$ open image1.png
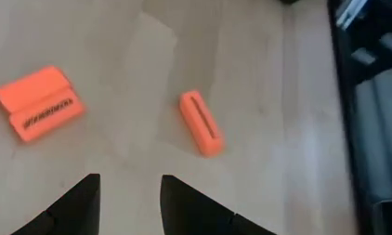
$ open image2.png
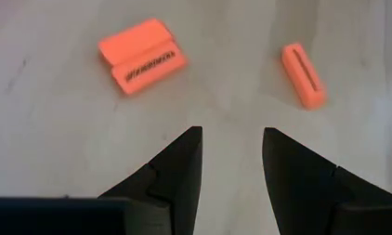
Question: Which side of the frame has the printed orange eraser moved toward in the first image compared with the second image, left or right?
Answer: Left

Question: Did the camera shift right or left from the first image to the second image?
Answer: Left

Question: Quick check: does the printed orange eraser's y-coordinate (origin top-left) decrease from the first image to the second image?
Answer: Yes

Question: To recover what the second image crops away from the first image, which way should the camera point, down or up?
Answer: Up

